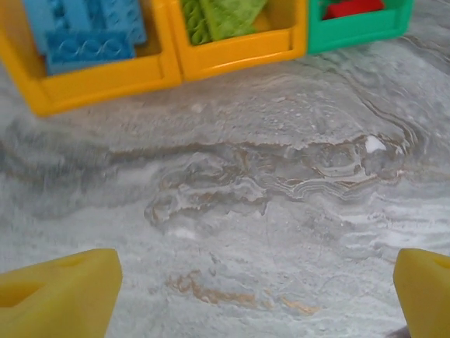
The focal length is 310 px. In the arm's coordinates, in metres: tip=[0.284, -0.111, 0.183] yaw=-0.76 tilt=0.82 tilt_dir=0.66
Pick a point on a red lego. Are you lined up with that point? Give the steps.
Red lego: at (368, 3)
Going straight down, the gripper lands at: (224, 266)
Error right in the image ≈ 0.143 m
Error up in the image ≈ 0.262 m
Image right, in the arm's axes = (cos(yaw), sin(yaw)) = (cos(-0.76), sin(-0.76)) = (0.725, -0.689)
Image up, in the arm's axes = (-sin(yaw), cos(yaw)) = (0.689, 0.725)
Move = error right × image right + error up × image up = 0.143 × (0.725, -0.689) + 0.262 × (0.689, 0.725) = (0.284, 0.091) m
Goal = tip + move = (0.284, -0.111) + (0.284, 0.091) = (0.568, -0.020) m
Length of the move = √(0.284² + 0.091²) = 0.298 m
Lined up (within 0.02 m)? 0.298 ≥ 0.02, so no
